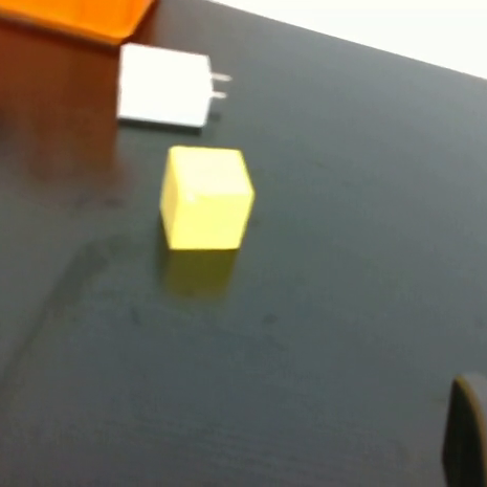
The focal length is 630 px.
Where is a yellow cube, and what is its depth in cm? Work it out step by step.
Location: (205, 197)
Edge pixels: (206, 147), (206, 250)
Span in the image = 250 - 147 = 103 px
Actual span ≈ 5.1 cm
Depth = focal length * actual span / span in the image = 630 * 5.1 / 103 = 31.2 cm
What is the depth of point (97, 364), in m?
0.250
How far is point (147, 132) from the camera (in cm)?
37.3
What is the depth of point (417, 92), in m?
0.498
